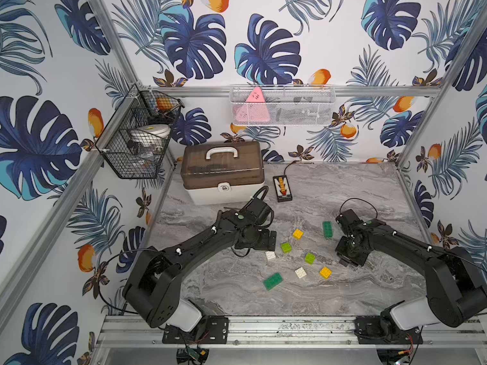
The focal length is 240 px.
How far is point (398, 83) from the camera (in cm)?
94.0
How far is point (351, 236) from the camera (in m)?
0.685
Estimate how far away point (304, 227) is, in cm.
100.1
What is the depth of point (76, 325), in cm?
66.5
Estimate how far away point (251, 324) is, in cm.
78.7
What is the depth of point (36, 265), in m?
0.513
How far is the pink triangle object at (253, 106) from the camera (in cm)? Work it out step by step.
Opposite edges: (253, 88), (253, 123)
Actual size ≈ 12.7 cm
Size in pixels = 123 − 88 = 35 px
Distance = focal length × actual size ÷ size in pixels = 240 × 12.7 ÷ 35 = 87.1 cm
